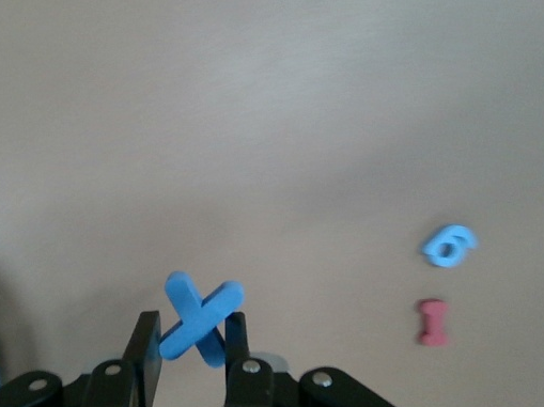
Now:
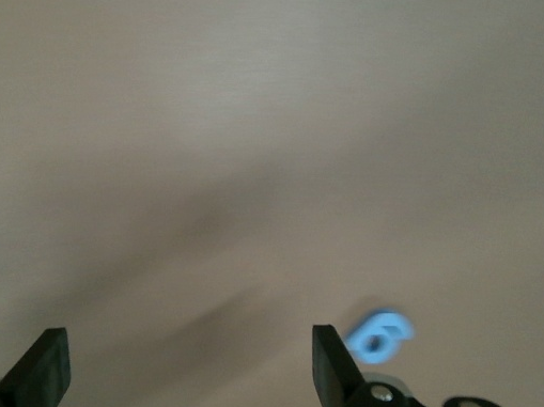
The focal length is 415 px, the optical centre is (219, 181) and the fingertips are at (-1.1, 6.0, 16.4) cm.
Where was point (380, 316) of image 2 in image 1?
[451, 228]
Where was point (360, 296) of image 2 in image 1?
[431, 214]
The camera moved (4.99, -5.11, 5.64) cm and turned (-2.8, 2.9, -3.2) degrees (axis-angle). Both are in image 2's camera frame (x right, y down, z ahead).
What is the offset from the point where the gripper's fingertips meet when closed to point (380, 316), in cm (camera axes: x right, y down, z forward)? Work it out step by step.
In image 1: (451, 228)
Lens distortion: small
Corrected for the turn = (451, 228) rotated by (2.8, -2.9, 3.2) degrees = (421, 218)
Shift in y = 218 - 316 = -98 px
Pixels from centre = 218 - 181 = 37 px
Depth = (focal length · move down - pixels from centre · move ahead) / shift = (415 · (-5.11) - 37 · 5.64) / (-98) = (-2120.65 - 208.68) / (-98) = -2329.33 / (-98) = 23.8 cm
Right of the camera = (x - centre x) · depth / focal length = (380 - 219) · 23.8 / 415 = 9.2 cm
Down from the camera = (y - centre y) · depth / focal length = (316 - 181) · 23.8 / 415 = 7.7 cm
From the fingertips = (right, down, depth) - fingertips = (9.2, 7.7, 23.8) - (-1.1, 6.0, 16.4) = (10.3, 1.7, 7.4) cm
Between the fingers? no
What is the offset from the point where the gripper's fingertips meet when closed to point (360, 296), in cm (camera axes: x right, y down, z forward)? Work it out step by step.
In image 1: (431, 214)
Lens distortion: small
Corrected for the turn = (431, 214) rotated by (2.8, -2.9, 3.2) degrees = (403, 204)
Shift in y = 204 - 296 = -92 px
Pixels from centre = 204 - 181 = 23 px
Depth = (focal length · move down - pixels from centre · move ahead) / shift = (415 · (-5.11) - 23 · 5.64) / (-92) = (-2120.65 - 129.72) / (-92) = -2250.37 / (-92) = 24.5 cm
Right of the camera = (x - centre x) · depth / focal length = (360 - 219) · 24.5 / 415 = 8.3 cm
Down from the camera = (y - centre y) · depth / focal length = (296 - 181) · 24.5 / 415 = 6.8 cm
From the fingertips = (right, down, depth) - fingertips = (8.3, 6.8, 24.5) - (-1.1, 6.0, 16.4) = (9.4, 0.8, 8.1) cm
Between the fingers? no
